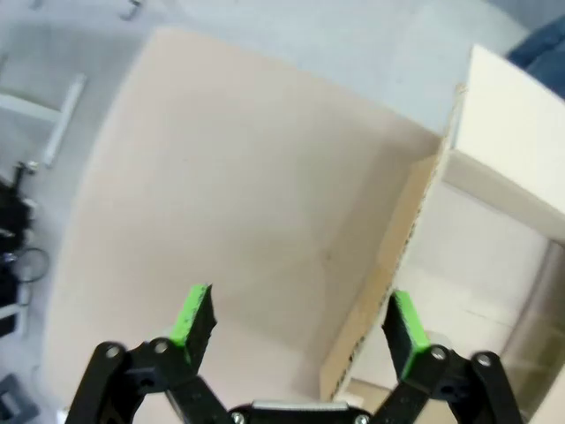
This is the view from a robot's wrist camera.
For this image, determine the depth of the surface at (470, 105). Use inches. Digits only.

8.5

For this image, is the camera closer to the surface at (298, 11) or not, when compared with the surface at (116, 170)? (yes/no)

no

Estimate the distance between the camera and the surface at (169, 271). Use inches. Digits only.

13.6

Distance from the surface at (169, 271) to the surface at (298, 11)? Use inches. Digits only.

46.6

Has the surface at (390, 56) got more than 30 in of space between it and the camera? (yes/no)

yes

